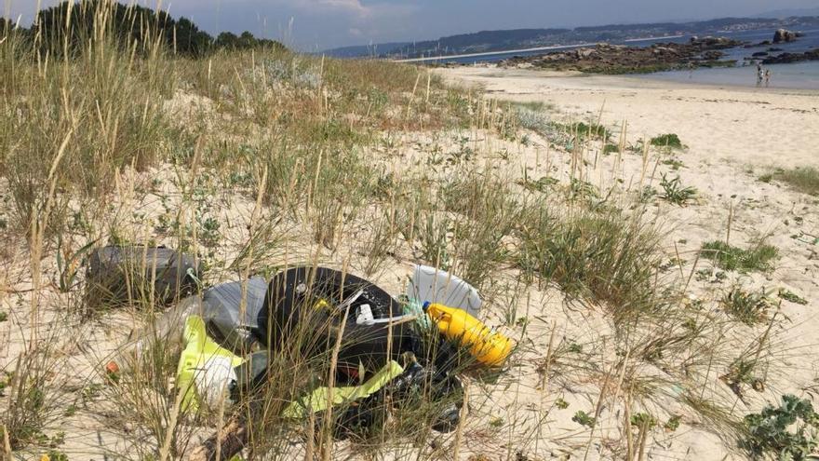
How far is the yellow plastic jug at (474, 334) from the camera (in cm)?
239.3
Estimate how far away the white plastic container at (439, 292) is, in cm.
274.2
